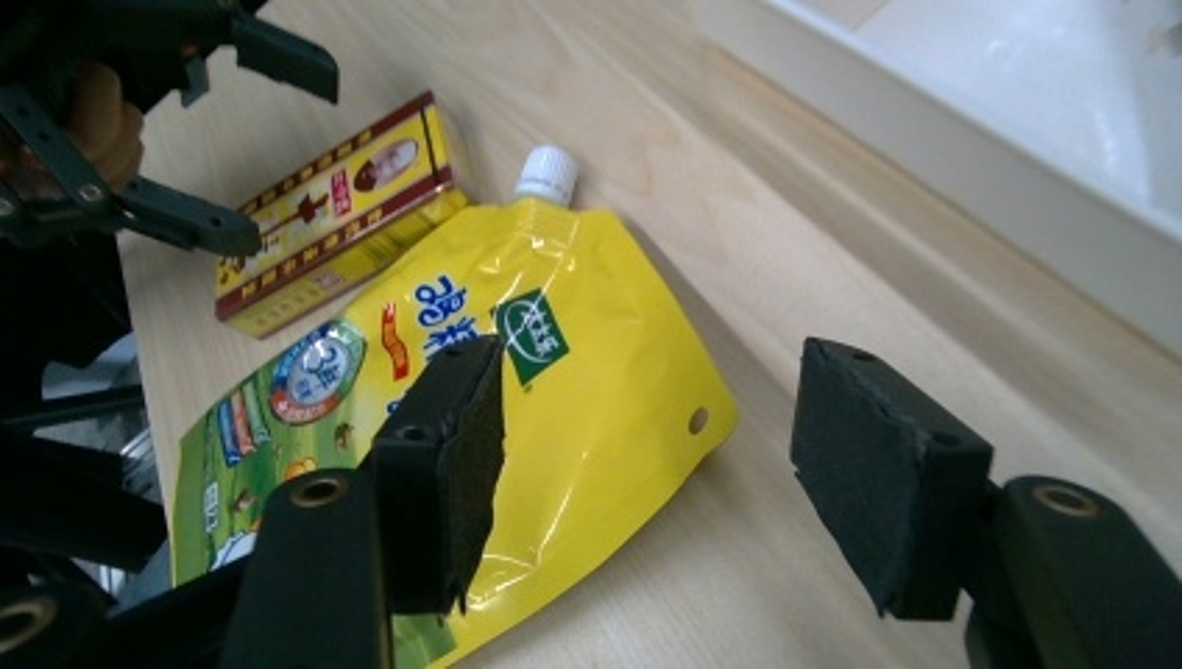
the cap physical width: 1.8 centimeters.
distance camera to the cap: 21.5 centimeters.
